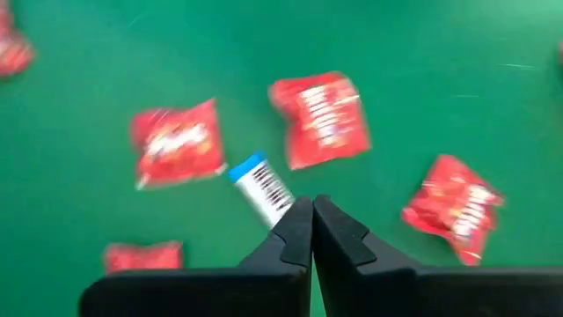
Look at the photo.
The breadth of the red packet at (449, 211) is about 0.068m.
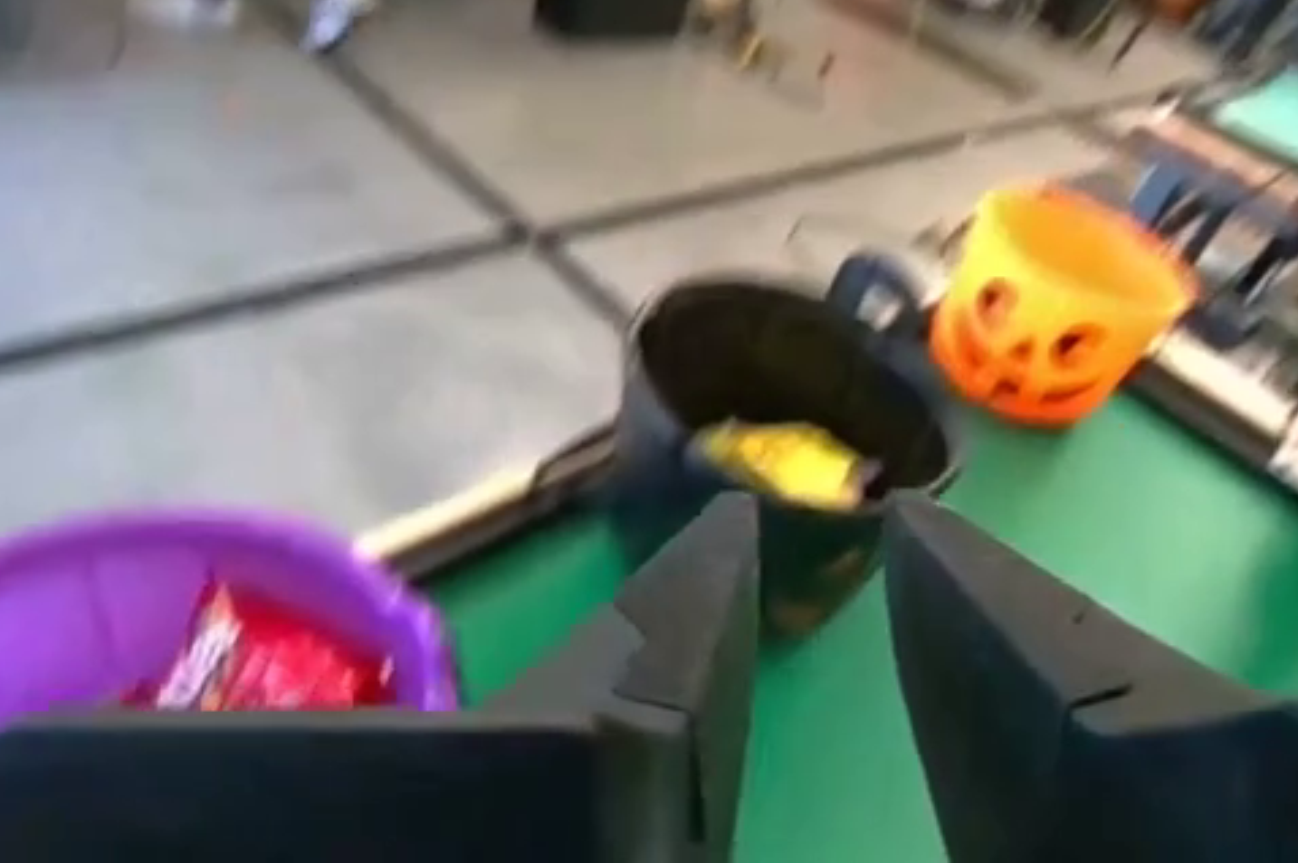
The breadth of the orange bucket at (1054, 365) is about 0.149m.
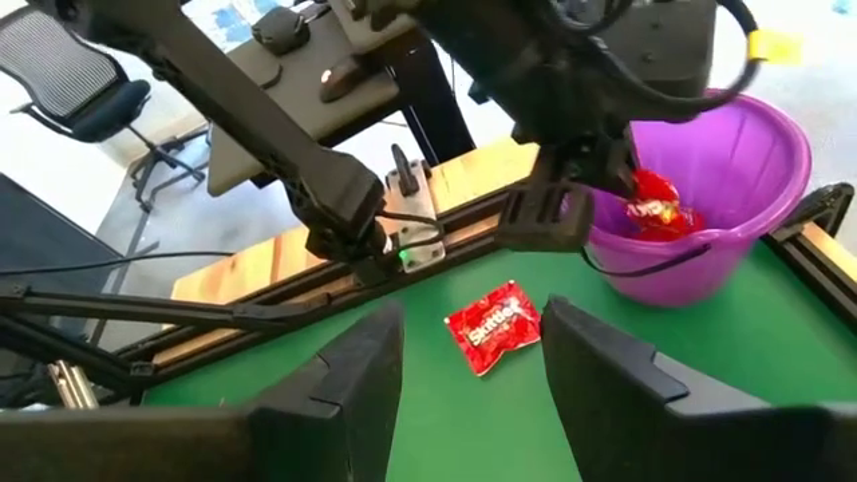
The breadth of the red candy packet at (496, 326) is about 0.081m.
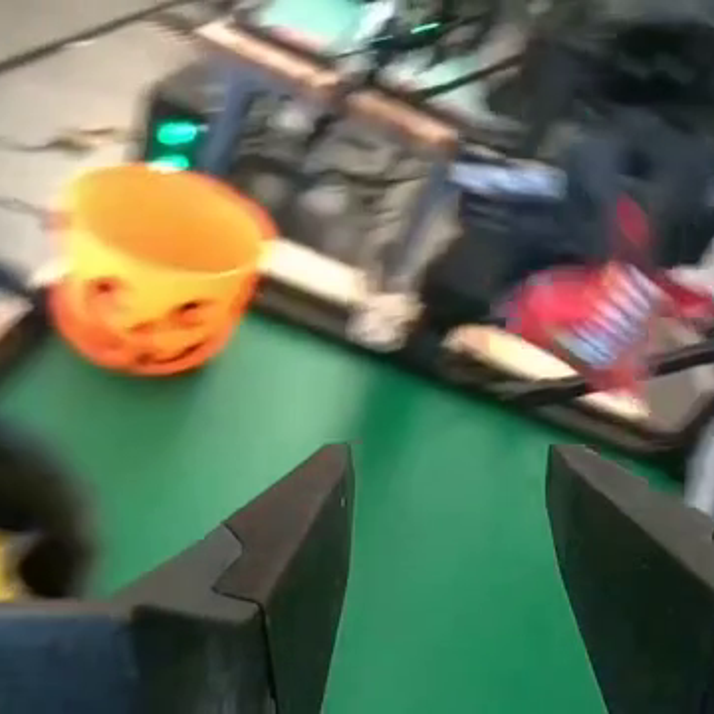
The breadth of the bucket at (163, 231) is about 0.153m.
